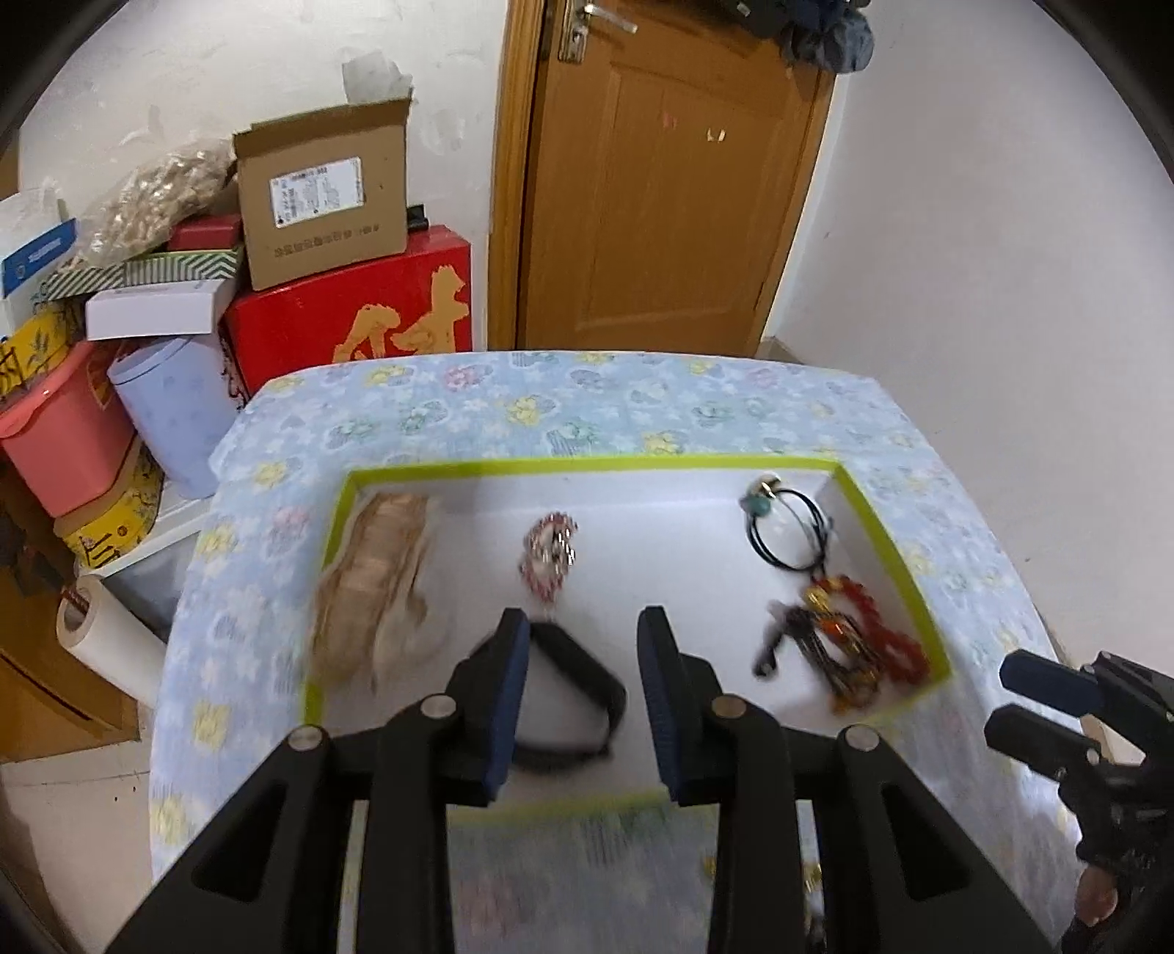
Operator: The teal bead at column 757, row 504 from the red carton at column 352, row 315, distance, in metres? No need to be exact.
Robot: I get 0.62 m.
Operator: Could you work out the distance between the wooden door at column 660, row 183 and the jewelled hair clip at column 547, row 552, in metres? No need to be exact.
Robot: approx 0.93 m
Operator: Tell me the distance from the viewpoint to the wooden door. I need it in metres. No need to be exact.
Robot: Looks like 0.78 m.
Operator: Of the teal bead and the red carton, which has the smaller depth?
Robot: That's the teal bead.
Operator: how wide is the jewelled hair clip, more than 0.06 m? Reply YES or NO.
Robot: NO
